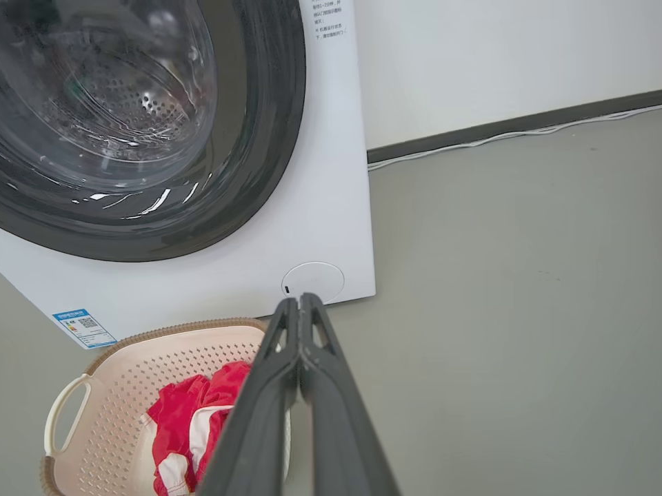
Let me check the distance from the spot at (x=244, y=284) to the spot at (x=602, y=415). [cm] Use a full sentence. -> From the spot at (x=244, y=284) to the spot at (x=602, y=415) it is 53.3 cm.
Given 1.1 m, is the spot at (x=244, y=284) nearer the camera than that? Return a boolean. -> true
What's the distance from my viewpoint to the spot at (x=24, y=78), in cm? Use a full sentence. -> The estimated depth of the spot at (x=24, y=78) from the camera is 35.7 cm.
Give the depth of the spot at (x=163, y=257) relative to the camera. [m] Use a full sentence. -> The spot at (x=163, y=257) has a depth from the camera of 0.485 m.
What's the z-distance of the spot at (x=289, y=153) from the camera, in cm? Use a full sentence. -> Seen from the camera, the spot at (x=289, y=153) lies at a depth of 41.4 cm.
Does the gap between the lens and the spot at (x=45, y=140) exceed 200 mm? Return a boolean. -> true
